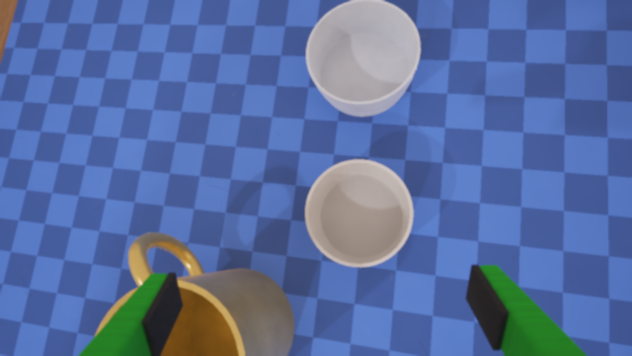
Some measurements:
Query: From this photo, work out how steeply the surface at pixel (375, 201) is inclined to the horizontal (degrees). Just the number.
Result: 0
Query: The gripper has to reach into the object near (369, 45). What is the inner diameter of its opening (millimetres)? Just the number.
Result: 76
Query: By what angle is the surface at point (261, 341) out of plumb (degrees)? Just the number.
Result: 0
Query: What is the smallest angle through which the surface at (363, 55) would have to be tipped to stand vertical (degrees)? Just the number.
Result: 90
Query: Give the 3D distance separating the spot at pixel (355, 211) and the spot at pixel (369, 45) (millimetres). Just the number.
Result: 131
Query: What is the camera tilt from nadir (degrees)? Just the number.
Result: 14
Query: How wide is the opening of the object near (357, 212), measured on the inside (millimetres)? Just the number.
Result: 65
